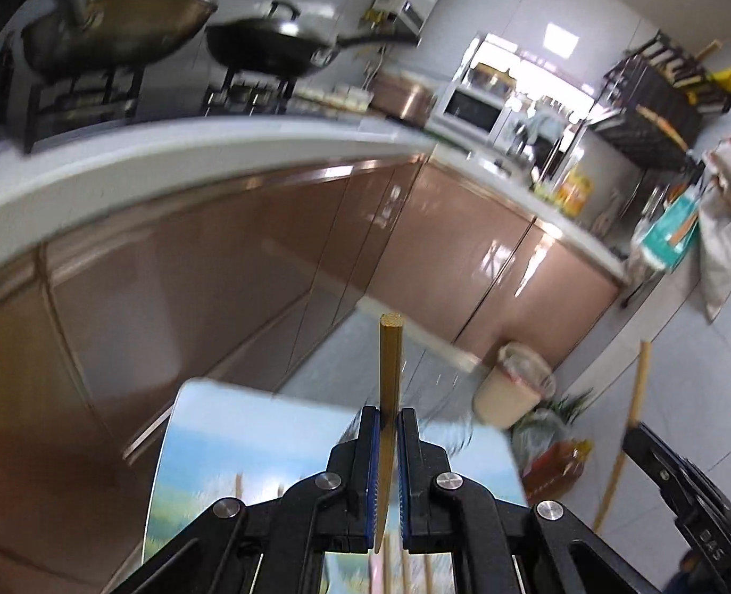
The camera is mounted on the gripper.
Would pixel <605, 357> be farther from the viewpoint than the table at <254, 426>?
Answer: Yes.
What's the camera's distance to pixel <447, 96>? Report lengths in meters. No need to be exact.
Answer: I'd estimate 1.43 meters.
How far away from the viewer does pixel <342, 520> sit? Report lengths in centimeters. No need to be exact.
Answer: That's 6 centimeters.
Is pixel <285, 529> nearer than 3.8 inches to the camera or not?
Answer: Yes.
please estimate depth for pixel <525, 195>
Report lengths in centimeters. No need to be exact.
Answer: Around 102 centimeters.
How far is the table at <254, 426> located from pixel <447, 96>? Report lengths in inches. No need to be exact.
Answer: roughly 66 inches
